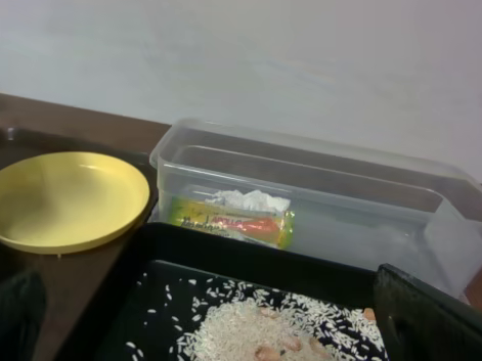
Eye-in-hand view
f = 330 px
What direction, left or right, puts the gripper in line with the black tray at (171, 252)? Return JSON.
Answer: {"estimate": "left"}
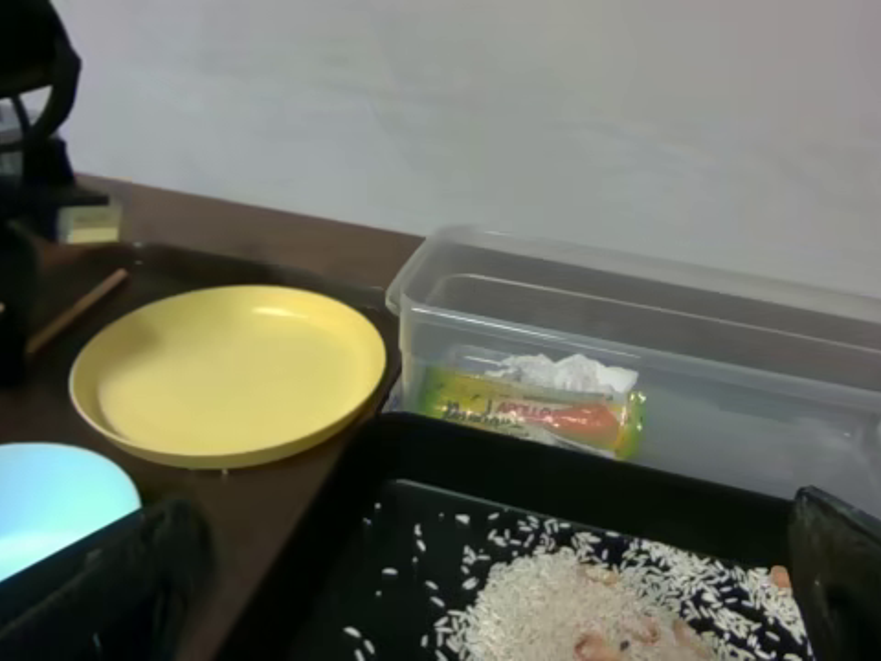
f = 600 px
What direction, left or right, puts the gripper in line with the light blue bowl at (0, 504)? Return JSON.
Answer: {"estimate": "left"}
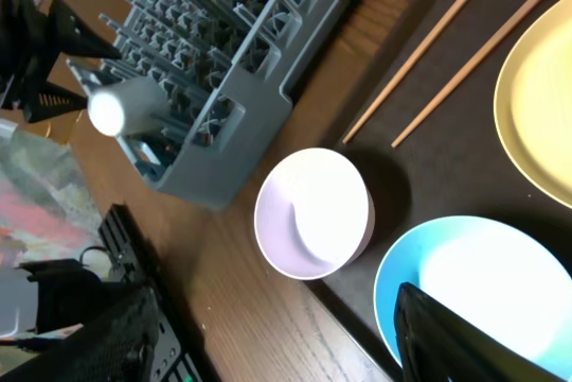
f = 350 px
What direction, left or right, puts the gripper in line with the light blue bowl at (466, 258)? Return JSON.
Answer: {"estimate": "right"}
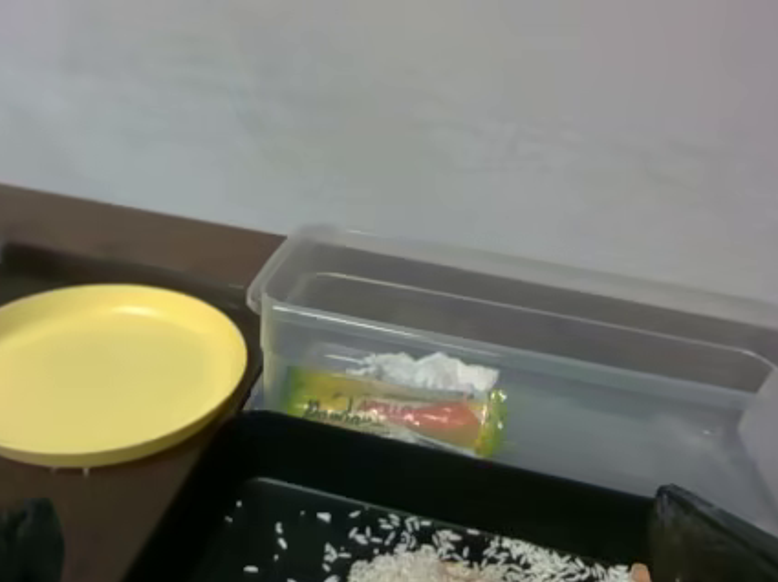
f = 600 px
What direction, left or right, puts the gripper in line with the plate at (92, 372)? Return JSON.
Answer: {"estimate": "left"}
